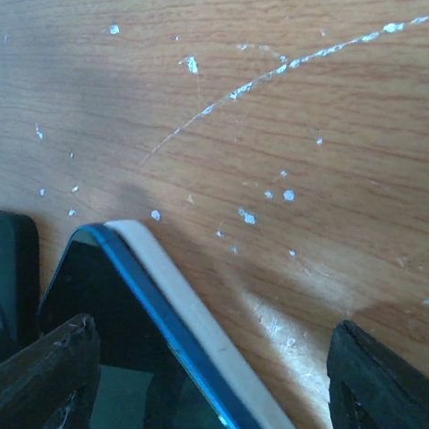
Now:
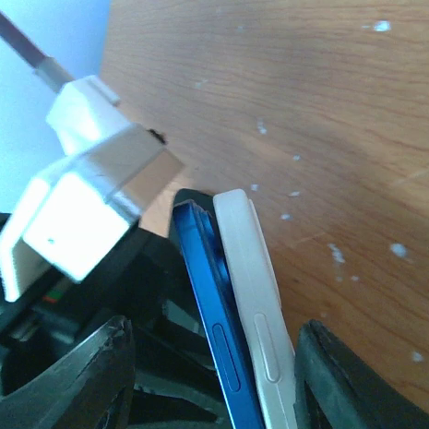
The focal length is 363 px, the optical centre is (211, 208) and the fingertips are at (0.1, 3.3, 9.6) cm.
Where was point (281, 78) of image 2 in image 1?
[48, 83]
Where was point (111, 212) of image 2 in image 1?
out of view
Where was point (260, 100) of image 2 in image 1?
[33, 106]
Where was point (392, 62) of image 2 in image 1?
[125, 58]
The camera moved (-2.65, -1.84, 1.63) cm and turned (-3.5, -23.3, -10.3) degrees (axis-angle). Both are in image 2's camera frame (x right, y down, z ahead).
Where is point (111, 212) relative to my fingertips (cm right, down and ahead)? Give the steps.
In image 1: out of view, so can't triangulate
Depth ≈ 9.9 cm
Right of the camera = (x - centre x) · depth / focal length = (111 - 211) · 9.9 / 363 = -2.7 cm
Down from the camera = (y - centre y) · depth / focal length = (212 - 208) · 9.9 / 363 = 0.1 cm
Offset = (right, down, depth) - fingertips = (-2.7, 0.1, 9.9) - (0.1, 3.3, 9.6) = (-2.8, -3.2, 0.3) cm
Between the fingers? no
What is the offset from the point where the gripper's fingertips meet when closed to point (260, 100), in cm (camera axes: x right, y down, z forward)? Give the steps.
In image 1: (33, 106)
Lens distortion: small
Without the rotation = (33, 106) rotated by (3.5, 23.3, 10.3) degrees = (211, 77)
Shift in x = 211 - 260 = -49 px
Pixels from centre = 211 - 211 = 0 px
Depth = (focal length · move right - pixels from centre · move ahead) / shift = (363 · (-2.65) - 0 · 1.63) / (-49) = (-961.95 - 0) / (-49) = -961.95 / (-49) = 19.6 cm
Right of the camera = (x - centre x) · depth / focal length = (260 - 211) · 19.6 / 363 = 2.6 cm
Down from the camera = (y - centre y) · depth / focal length = (100 - 208) · 19.6 / 363 = -5.8 cm
Offset = (right, down, depth) - fingertips = (2.6, -5.8, 19.6) - (0.1, 3.3, 9.6) = (2.5, -9.1, 10.0) cm
Between the fingers? no
